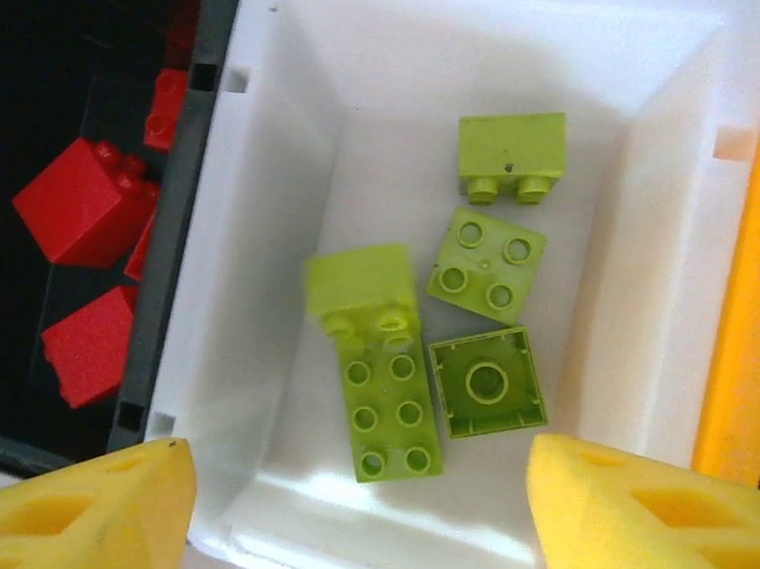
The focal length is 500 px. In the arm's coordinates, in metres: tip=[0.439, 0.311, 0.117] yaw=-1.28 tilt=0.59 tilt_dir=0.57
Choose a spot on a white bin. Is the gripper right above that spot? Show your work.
White bin: pixel (458, 4)
Where the gripper would land: (402, 399)
Offset right in the image ≈ 0.022 m
Offset up in the image ≈ 0.102 m
Image right, in the arm's axes = (cos(yaw), sin(yaw)) = (cos(-1.28), sin(-1.28)) = (0.287, -0.958)
Image up, in the arm's axes = (-sin(yaw), cos(yaw)) = (0.958, 0.287)
Move = offset right × image right + offset up × image up = 0.022 × (0.287, -0.958) + 0.102 × (0.958, 0.287) = (0.104, 0.008) m
Target = tip + move = (0.439, 0.311) + (0.104, 0.008) = (0.543, 0.319) m
Length of the move = √(0.104² + 0.008²) = 0.104 m
Lined up (within 0.02 m)? 0.104 ≥ 0.02, so no
